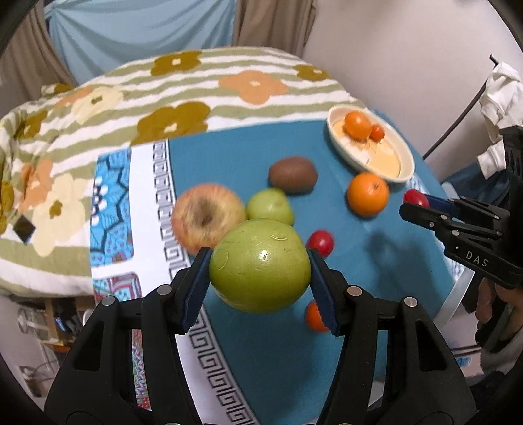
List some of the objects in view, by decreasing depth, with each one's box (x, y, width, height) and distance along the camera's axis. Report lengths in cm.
cream bowl: [327, 105, 88, 78]; 35.3 cm
small orange tomato: [370, 124, 15, 18]; 34.5 cm
orange fruit: [344, 111, 28, 29]; 31.9 cm
orange fruit: [346, 172, 43, 45]; 23.1 cm
red yellow apple: [171, 183, 75, 73]; 16.9 cm
small orange tomato: [305, 301, 24, 31]; 16.7 cm

